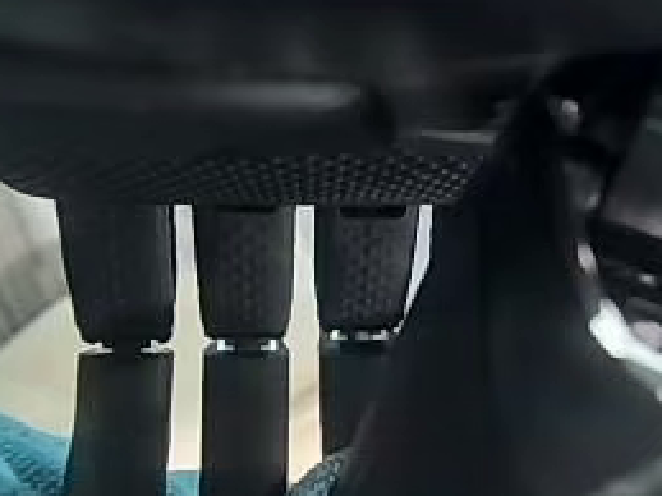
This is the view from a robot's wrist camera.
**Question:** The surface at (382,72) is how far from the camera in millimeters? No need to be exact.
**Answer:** 61 millimeters

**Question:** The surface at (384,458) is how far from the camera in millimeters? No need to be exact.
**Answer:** 75 millimeters

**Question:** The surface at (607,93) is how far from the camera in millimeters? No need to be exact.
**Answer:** 65 millimeters

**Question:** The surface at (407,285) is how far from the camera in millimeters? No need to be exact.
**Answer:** 129 millimeters

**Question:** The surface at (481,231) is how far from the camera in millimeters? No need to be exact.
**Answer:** 67 millimeters

